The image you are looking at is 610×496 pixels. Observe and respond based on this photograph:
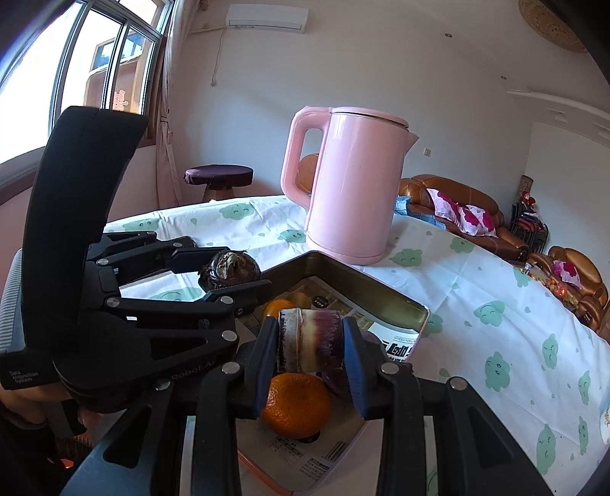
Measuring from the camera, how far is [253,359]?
0.271 feet

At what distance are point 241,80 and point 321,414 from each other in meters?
2.554

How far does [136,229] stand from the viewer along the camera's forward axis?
295 millimetres

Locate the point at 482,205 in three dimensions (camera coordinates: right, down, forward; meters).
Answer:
(2.383, -0.781, 2.466)

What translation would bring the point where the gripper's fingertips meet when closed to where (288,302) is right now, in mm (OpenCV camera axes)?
(-17, -2, 71)

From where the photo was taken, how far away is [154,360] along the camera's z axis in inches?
2.63

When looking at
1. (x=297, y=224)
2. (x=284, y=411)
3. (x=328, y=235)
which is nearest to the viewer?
(x=284, y=411)

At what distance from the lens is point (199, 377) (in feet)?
0.257

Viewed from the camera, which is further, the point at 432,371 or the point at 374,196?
the point at 374,196

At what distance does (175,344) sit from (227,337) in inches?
0.94

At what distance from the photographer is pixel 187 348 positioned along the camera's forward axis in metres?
0.084

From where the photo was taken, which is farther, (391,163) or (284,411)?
(391,163)

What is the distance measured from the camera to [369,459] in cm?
11.4

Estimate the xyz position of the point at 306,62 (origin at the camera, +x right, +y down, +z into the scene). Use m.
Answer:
(-0.011, -2.006, 1.713)

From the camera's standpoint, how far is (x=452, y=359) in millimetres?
200

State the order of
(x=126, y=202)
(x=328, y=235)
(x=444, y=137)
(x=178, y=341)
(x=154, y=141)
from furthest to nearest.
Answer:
1. (x=444, y=137)
2. (x=154, y=141)
3. (x=126, y=202)
4. (x=328, y=235)
5. (x=178, y=341)

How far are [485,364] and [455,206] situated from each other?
246.0cm

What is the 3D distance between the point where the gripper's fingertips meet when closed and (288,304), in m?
0.072

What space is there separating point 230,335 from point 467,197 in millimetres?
3246

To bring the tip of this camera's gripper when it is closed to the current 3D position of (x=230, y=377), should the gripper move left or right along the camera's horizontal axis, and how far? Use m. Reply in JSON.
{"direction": "left", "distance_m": 0.027}

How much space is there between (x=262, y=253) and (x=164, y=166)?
2065mm

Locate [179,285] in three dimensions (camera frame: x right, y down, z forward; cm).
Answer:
(-14.8, 2.6, 24.2)

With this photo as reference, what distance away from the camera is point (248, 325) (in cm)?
21.2

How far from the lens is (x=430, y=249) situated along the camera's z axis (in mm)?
375

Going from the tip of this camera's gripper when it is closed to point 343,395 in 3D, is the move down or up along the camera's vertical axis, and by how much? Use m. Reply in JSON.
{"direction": "down", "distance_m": 0.047}

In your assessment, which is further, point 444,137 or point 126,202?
point 444,137

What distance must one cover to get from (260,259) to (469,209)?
9.635ft
